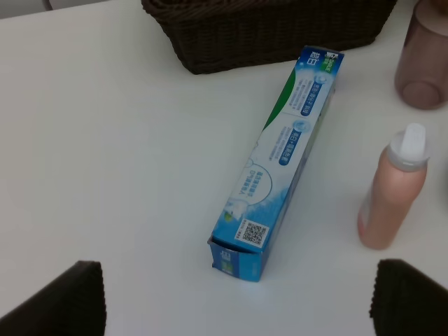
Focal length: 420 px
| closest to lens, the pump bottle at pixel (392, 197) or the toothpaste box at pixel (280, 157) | pump bottle |
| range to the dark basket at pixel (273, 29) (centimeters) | 45.8 |
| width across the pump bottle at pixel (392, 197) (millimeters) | 32 |
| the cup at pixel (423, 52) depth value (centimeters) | 39.9 |
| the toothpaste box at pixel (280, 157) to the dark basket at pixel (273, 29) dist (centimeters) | 17.6 |
